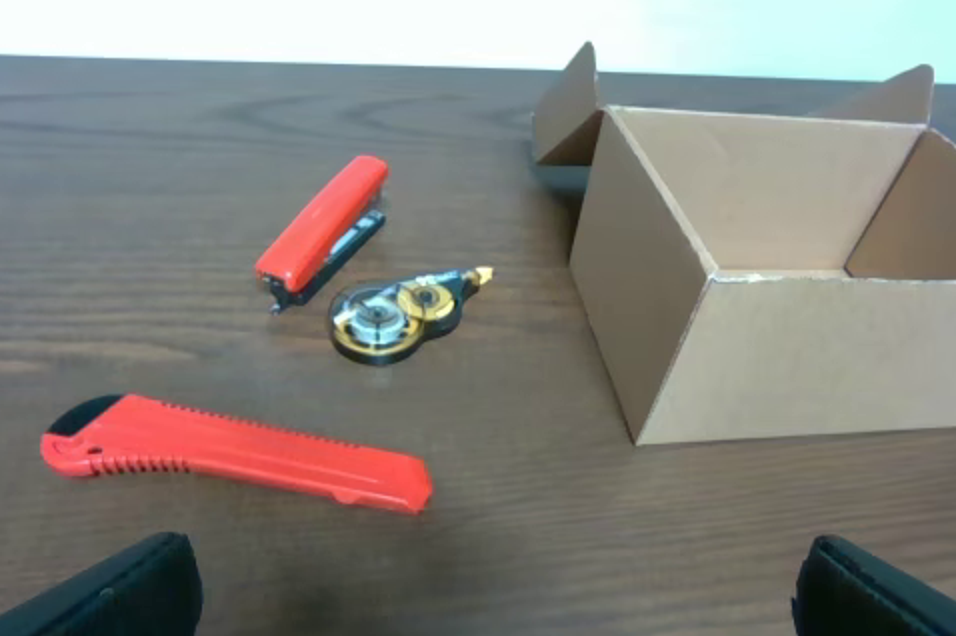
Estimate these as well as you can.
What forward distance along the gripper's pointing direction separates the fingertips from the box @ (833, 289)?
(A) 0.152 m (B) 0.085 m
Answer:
(A)
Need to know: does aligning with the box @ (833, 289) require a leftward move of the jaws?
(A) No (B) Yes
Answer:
(A)
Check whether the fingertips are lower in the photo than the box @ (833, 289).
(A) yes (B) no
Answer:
(A)
